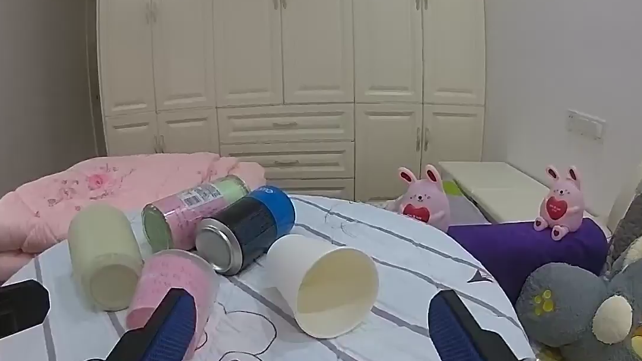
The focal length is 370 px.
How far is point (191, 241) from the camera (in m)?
0.390
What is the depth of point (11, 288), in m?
0.100
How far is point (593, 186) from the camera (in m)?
1.001
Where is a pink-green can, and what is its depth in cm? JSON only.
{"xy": [170, 219], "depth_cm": 36.8}
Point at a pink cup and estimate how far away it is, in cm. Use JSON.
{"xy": [173, 268], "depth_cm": 26.2}
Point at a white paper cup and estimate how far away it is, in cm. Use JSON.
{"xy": [328, 284], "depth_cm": 27.6}
